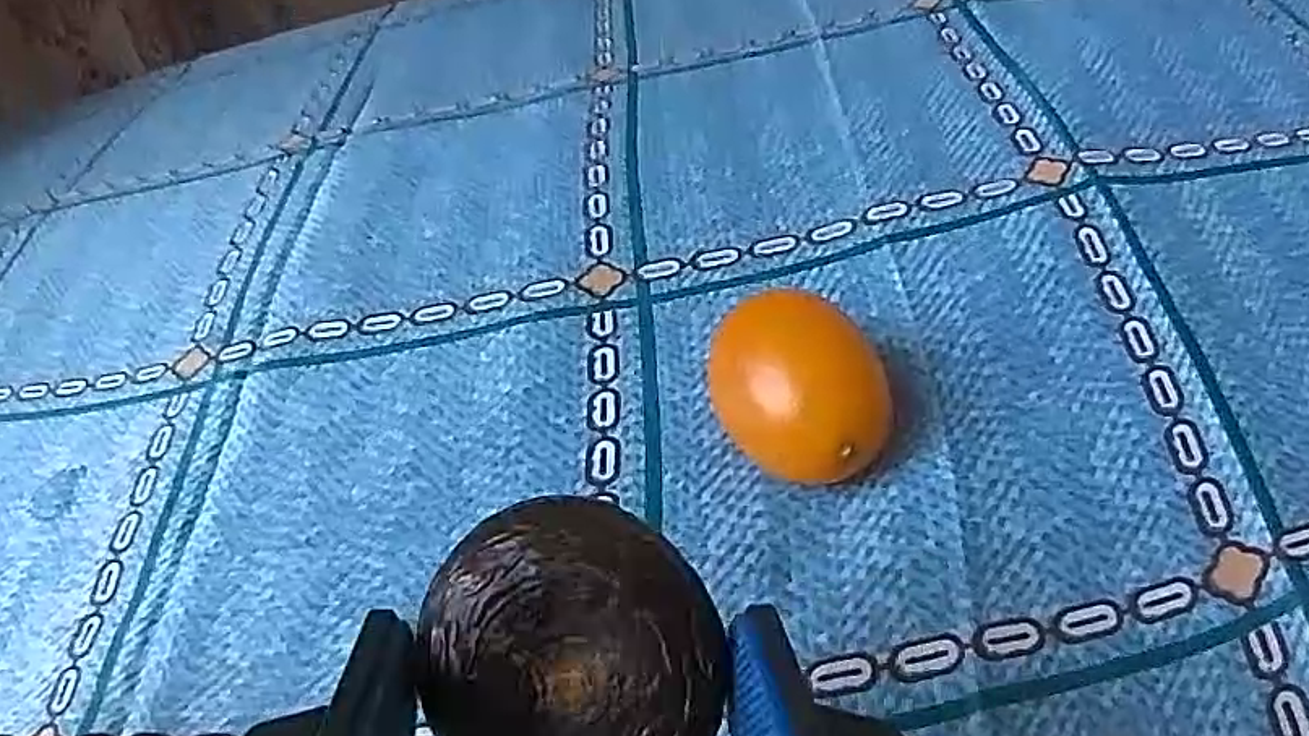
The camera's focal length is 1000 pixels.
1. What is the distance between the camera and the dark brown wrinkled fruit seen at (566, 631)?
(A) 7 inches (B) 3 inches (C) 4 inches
(C) 4 inches
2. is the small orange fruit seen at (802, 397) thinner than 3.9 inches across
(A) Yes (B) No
(A) Yes
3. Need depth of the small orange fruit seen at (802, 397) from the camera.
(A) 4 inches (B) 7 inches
(B) 7 inches
